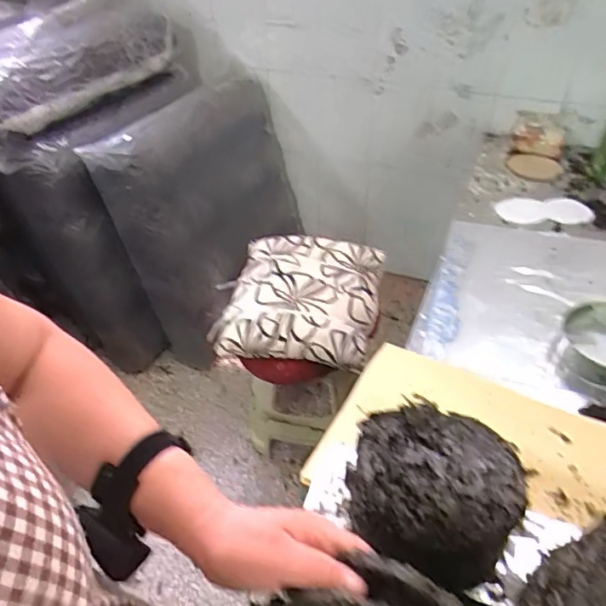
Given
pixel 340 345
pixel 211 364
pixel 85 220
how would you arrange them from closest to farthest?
pixel 340 345, pixel 85 220, pixel 211 364

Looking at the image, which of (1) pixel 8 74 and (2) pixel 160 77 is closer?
(1) pixel 8 74

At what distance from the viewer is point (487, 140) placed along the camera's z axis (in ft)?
5.048

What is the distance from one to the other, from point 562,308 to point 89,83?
1.268m

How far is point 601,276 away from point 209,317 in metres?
1.092

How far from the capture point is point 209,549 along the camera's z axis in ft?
1.210

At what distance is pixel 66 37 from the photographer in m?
1.452

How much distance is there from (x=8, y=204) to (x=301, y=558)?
4.808ft

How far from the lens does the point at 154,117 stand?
1.518 meters

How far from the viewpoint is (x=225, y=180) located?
1.579 meters

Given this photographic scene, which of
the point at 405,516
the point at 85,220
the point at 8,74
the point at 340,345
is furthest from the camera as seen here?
the point at 85,220

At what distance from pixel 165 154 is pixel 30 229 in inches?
17.74

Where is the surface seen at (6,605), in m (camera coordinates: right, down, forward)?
(-0.103, 0.105, 0.181)

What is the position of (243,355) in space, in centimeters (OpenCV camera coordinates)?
(-13.8, 12.2, 122.1)

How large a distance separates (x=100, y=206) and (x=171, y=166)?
23.4 cm

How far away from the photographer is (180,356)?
68.63 inches

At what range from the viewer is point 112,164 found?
1.337 metres

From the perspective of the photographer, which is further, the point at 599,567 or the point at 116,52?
the point at 116,52

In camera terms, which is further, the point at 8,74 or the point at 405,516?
the point at 8,74

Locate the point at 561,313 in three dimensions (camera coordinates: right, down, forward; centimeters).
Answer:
(49.6, 2.0, 100.4)

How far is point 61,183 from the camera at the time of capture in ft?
4.676

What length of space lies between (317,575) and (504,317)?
31.35 inches

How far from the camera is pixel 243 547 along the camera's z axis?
0.360 m
